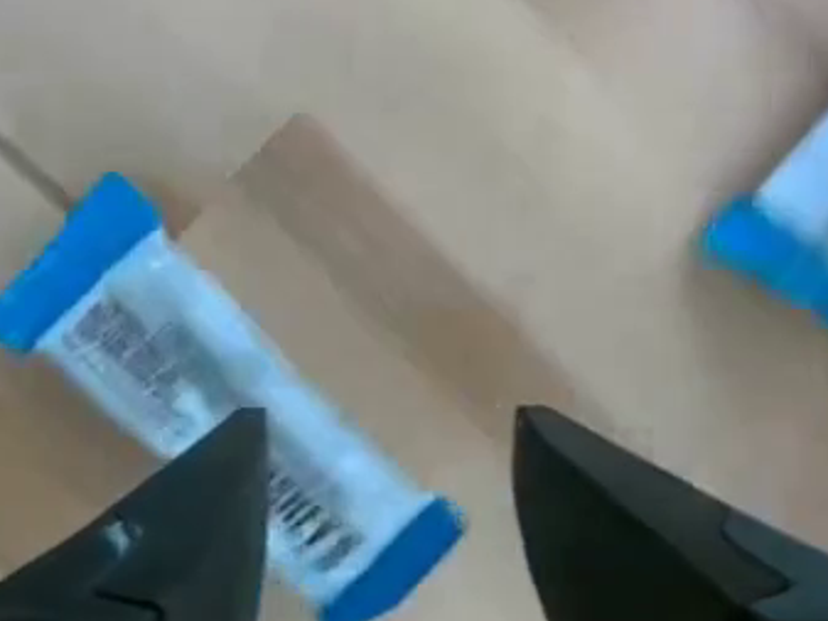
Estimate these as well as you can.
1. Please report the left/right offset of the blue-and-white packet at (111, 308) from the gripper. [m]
left: 0.049 m
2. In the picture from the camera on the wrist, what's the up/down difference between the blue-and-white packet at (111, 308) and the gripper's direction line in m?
up: 0.009 m
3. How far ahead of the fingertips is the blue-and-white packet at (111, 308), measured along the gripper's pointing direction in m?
approximately 0.033 m
